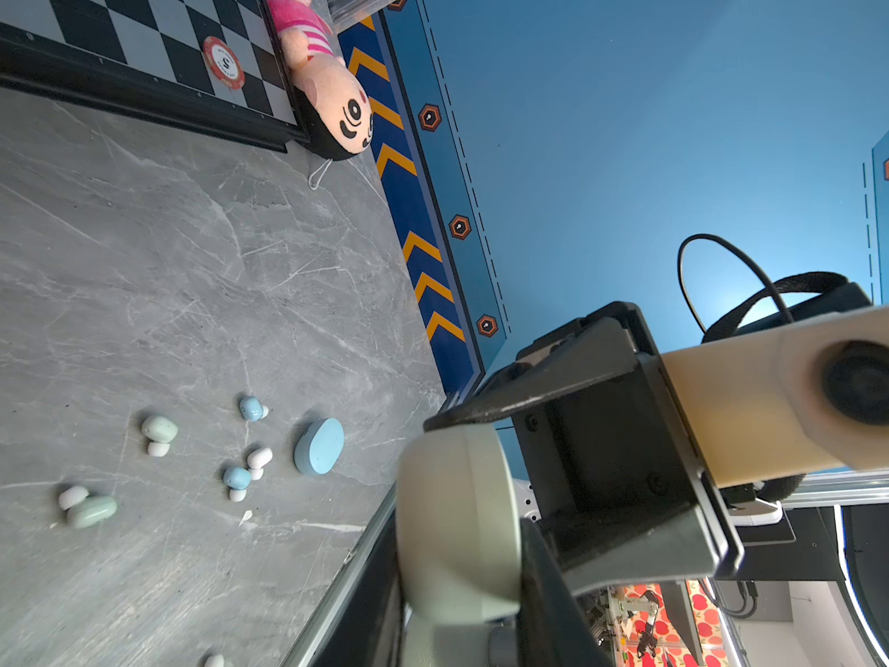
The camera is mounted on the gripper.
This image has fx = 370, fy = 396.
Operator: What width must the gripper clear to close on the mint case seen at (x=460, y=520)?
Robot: 0.024 meters
